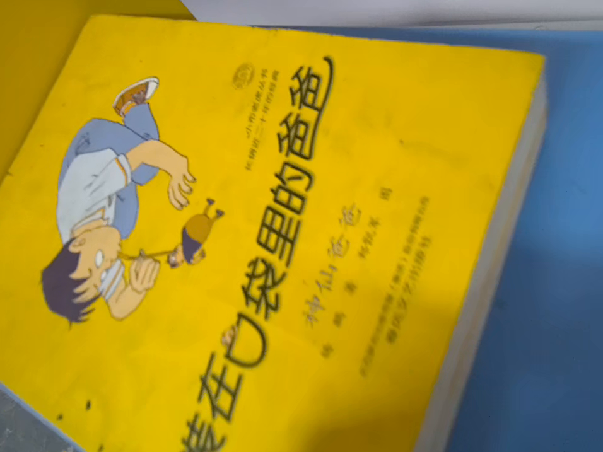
<question>which of pixel <110, 311> and pixel <89, 60> does the camera see from farther away</question>
<answer>pixel <89, 60></answer>
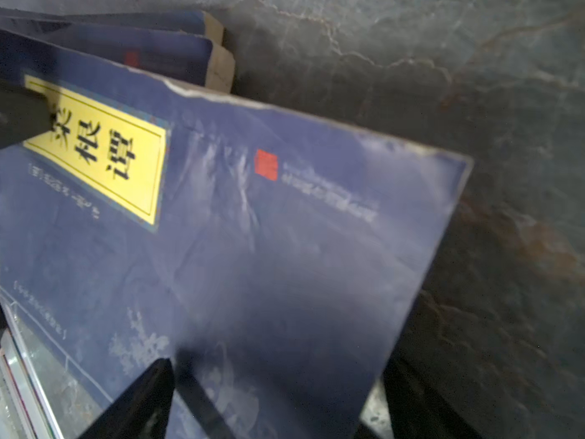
<question>which of pixel <563, 162> and pixel <259, 4> does the camera see from farther away</question>
<answer>pixel <259, 4></answer>
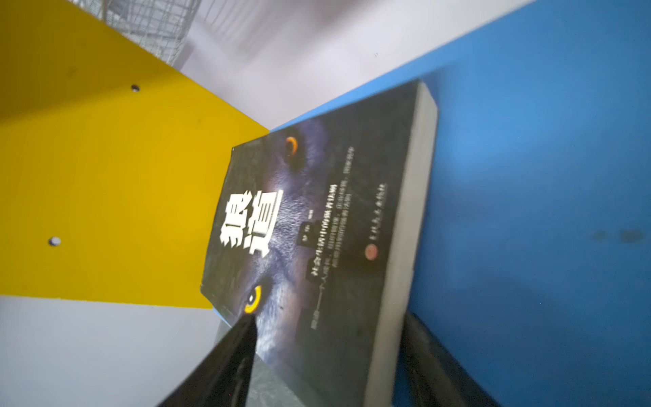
<question>which of pixel <471, 50> and pixel <205, 363> does the camera see from farther away</question>
<answer>pixel <471, 50></answer>
